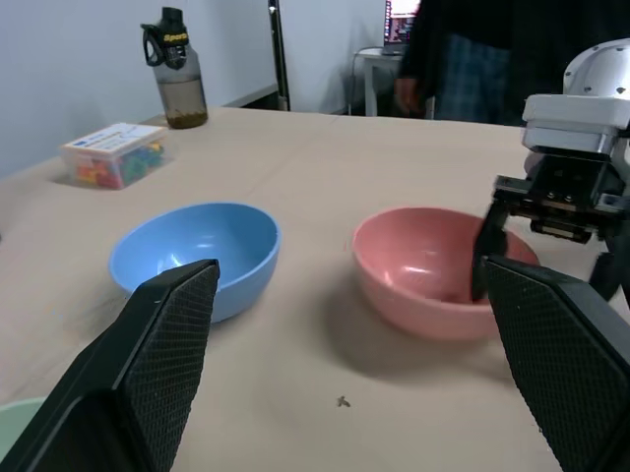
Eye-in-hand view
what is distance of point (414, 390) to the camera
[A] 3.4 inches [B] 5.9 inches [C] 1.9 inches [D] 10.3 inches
D
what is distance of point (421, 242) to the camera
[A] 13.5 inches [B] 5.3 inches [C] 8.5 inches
A
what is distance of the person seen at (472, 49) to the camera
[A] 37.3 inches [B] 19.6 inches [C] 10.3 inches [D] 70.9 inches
A
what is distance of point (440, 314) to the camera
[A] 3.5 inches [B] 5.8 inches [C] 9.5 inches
C
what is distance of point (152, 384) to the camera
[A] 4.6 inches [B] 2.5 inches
B
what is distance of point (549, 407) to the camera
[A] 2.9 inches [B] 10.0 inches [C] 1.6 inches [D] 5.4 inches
A
